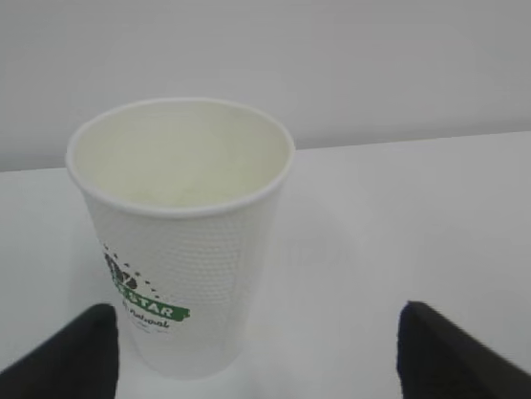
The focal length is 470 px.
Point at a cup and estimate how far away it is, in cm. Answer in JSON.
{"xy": [183, 248], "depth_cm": 16.2}
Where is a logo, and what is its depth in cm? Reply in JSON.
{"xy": [136, 298], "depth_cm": 19.1}
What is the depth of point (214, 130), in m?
0.221
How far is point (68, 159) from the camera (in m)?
0.169
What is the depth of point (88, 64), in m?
0.354
